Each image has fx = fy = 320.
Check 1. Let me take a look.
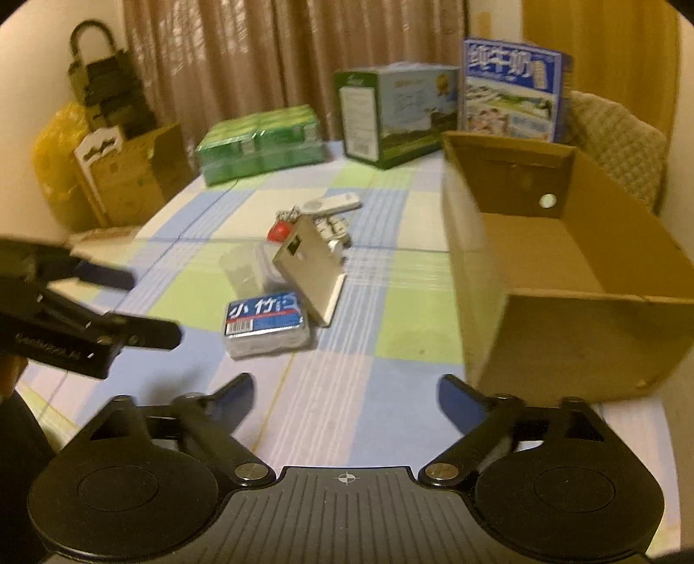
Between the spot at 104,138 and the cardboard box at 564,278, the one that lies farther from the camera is the spot at 104,138.
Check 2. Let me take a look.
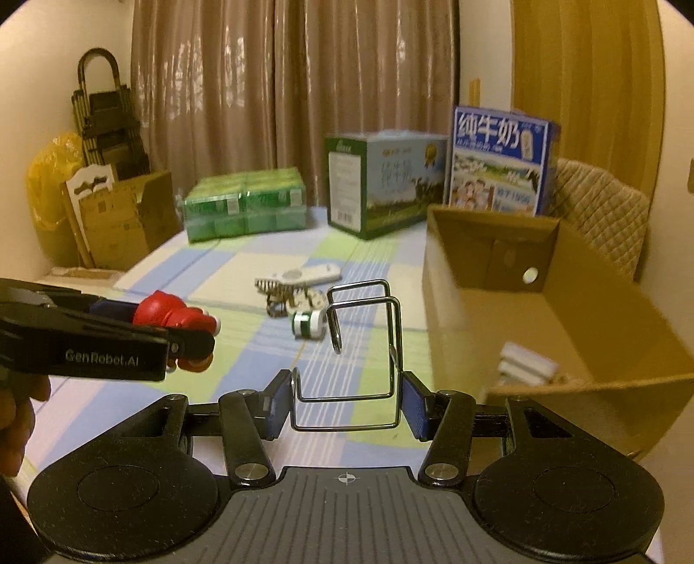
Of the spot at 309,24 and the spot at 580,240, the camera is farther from the spot at 309,24.
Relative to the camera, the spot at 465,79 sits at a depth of 1.049 m.
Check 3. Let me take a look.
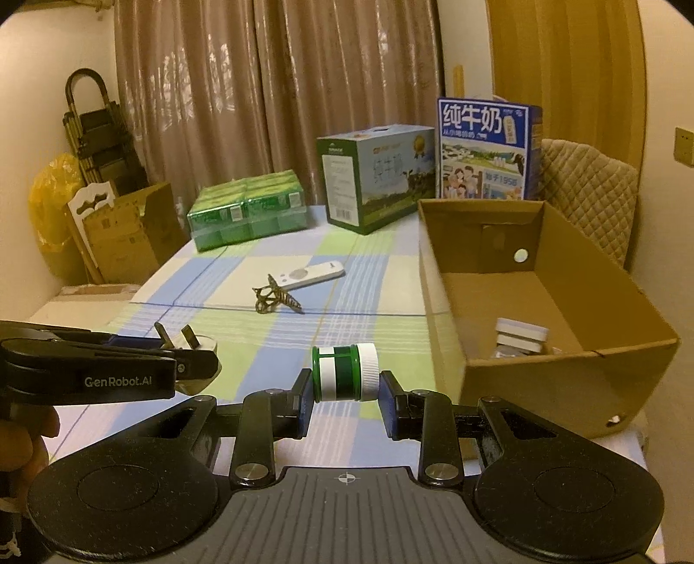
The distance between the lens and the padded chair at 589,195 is 0.628 m.
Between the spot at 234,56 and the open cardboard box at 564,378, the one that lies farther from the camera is the spot at 234,56.
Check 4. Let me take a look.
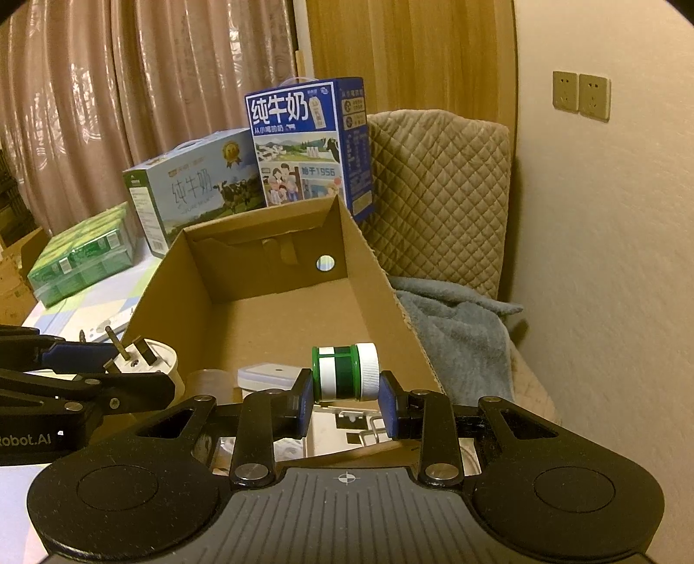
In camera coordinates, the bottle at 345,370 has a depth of 0.144 m.
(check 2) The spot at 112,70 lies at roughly 1.225 m from the camera.
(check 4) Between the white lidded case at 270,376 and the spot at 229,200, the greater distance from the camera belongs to the spot at 229,200.
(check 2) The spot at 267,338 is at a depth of 0.394 m.
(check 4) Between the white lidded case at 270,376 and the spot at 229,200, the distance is 0.491 m.
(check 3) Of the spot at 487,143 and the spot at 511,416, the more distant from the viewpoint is the spot at 487,143.
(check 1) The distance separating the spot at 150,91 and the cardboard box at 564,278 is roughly 2.225 m.
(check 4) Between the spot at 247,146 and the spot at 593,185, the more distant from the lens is the spot at 247,146.
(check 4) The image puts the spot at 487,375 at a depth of 0.628 m.
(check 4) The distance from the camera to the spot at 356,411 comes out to 0.269 m.
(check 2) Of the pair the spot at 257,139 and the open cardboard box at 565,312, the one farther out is the spot at 257,139.
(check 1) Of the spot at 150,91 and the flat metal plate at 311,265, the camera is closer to the flat metal plate at 311,265.
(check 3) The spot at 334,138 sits 0.594 m from the camera.
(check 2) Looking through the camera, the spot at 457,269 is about 0.463 m away.
